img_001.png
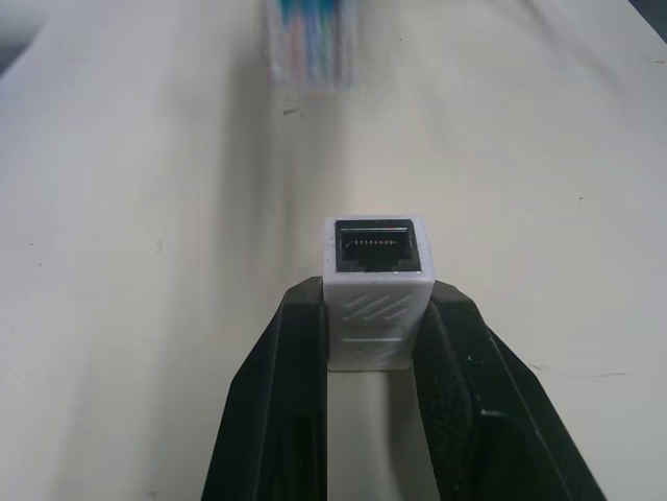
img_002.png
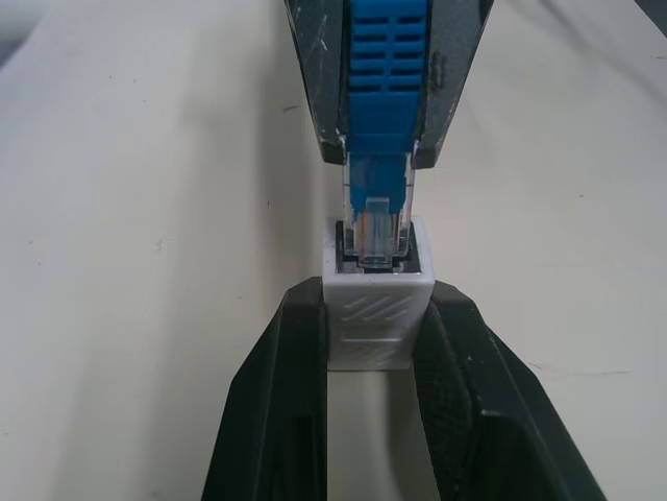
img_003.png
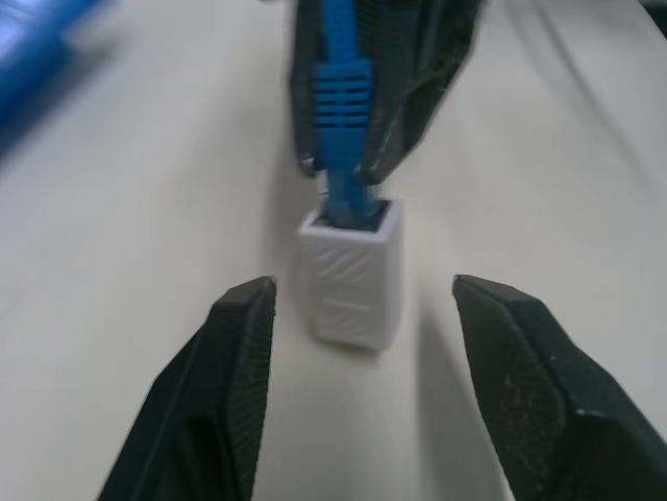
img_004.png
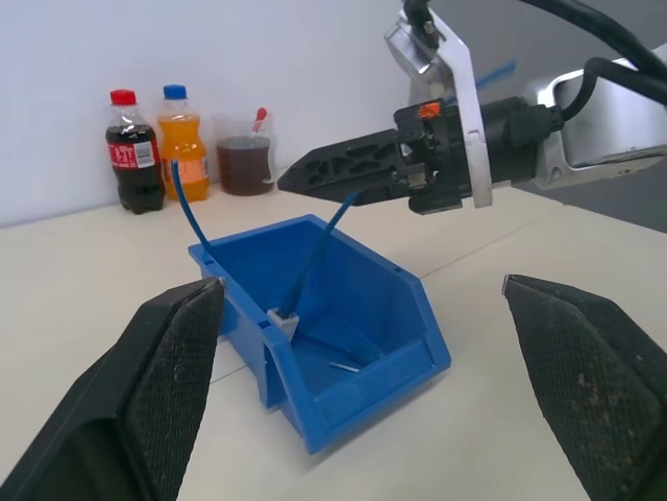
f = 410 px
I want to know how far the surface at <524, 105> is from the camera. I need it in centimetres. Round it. 20 cm
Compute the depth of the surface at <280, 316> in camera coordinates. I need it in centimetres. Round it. 33 cm
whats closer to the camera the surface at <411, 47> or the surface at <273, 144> the surface at <411, 47>
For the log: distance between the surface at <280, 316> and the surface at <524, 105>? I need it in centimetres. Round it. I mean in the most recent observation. 23 cm
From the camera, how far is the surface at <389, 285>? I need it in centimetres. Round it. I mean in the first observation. 8 cm
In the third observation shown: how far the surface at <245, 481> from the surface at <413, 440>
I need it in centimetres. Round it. 5 cm
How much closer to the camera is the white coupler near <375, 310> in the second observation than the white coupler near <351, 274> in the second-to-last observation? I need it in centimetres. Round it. 2 cm
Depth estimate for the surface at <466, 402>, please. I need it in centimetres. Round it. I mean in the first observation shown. 6 cm
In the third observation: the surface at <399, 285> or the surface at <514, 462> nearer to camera the surface at <514, 462>
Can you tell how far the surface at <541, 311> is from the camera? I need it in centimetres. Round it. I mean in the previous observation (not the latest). 7 cm
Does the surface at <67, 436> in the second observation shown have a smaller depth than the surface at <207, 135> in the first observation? yep
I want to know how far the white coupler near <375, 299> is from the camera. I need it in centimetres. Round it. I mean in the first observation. 8 cm
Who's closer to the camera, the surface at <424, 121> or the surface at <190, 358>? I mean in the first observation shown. the surface at <190, 358>
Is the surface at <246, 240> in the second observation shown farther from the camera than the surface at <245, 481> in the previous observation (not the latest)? yep
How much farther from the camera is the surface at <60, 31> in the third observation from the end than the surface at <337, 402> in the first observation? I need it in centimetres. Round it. 10 cm
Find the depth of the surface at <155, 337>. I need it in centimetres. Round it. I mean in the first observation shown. 10 cm
